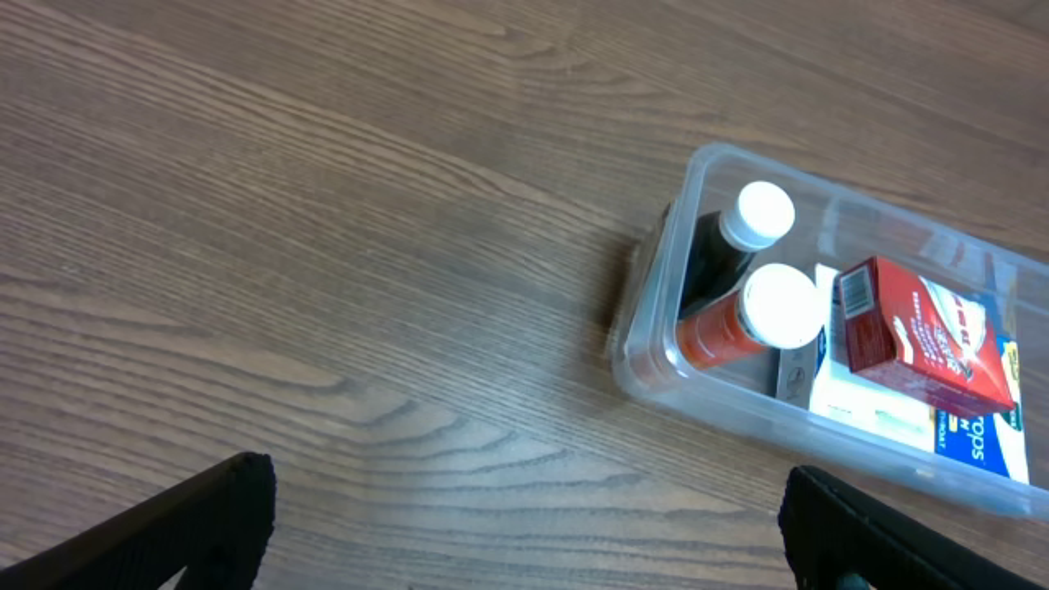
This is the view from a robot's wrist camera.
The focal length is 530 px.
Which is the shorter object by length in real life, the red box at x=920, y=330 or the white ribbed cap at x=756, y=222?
white ribbed cap
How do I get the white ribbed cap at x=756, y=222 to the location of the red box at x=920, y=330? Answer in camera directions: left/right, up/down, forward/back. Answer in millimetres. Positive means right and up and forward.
117, -54, 52
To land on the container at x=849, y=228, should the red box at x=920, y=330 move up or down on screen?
up
